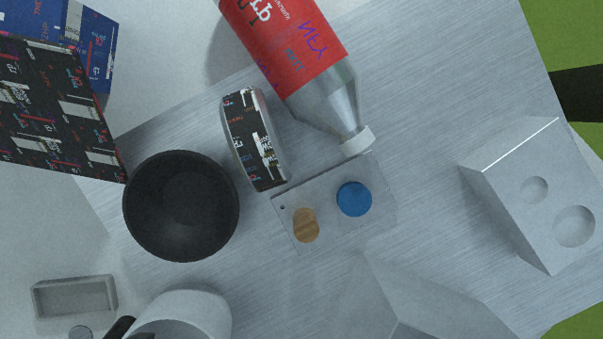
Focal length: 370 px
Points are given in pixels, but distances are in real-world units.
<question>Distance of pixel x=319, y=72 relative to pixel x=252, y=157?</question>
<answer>82 millimetres</answer>
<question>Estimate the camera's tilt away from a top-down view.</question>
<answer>9 deg</answer>
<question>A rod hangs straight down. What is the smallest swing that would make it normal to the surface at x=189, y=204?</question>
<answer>0 deg</answer>
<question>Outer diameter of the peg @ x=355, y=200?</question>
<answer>32 millimetres</answer>
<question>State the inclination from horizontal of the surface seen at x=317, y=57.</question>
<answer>12 deg</answer>
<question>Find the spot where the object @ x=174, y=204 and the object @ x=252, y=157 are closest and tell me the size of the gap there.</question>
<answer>16 millimetres</answer>
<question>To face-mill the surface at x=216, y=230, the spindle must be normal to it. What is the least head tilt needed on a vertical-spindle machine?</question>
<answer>51 deg</answer>
